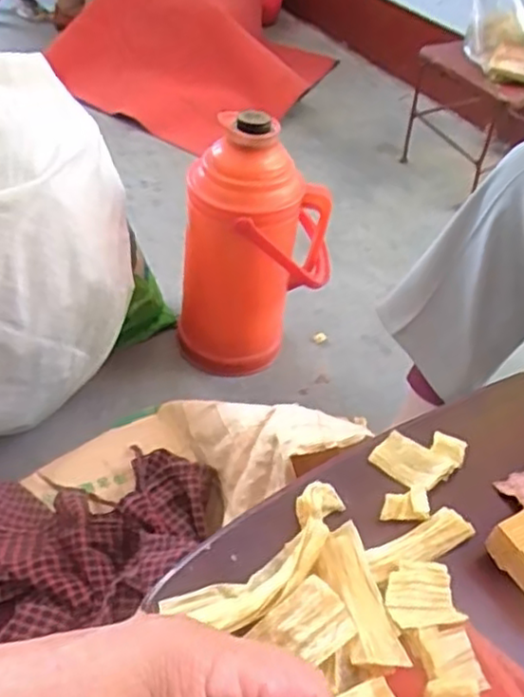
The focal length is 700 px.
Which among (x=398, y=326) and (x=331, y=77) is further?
(x=331, y=77)

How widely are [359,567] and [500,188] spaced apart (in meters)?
0.534

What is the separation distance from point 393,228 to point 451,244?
0.709 metres

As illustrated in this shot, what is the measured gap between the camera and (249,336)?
1.008 meters

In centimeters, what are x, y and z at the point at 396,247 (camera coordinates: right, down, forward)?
(27.3, -20.7, 140.3)

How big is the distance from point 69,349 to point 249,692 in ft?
2.329

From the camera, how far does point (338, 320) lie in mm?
1189

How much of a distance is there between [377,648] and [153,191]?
1.239 metres

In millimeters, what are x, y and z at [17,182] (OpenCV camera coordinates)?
(-272, -185, 765)

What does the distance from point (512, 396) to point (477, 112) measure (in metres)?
1.508

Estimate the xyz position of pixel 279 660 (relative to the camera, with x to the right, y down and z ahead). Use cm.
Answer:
(0.5, 9.7, 22.2)

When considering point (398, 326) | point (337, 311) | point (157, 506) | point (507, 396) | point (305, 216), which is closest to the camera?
point (507, 396)

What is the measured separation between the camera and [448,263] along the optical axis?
31.25 inches

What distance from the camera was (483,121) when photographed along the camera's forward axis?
1797 millimetres

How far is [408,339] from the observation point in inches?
32.75

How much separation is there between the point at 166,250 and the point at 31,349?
44.8 centimetres

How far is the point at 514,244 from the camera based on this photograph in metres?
0.756

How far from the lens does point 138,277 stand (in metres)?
1.012

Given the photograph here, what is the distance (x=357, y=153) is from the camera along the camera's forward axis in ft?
5.612

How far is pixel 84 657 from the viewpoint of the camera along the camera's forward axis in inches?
8.10

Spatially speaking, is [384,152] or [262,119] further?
[384,152]

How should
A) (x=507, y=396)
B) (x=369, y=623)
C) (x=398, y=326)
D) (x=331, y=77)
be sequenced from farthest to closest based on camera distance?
1. (x=331, y=77)
2. (x=398, y=326)
3. (x=507, y=396)
4. (x=369, y=623)

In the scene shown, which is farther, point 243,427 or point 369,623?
point 243,427
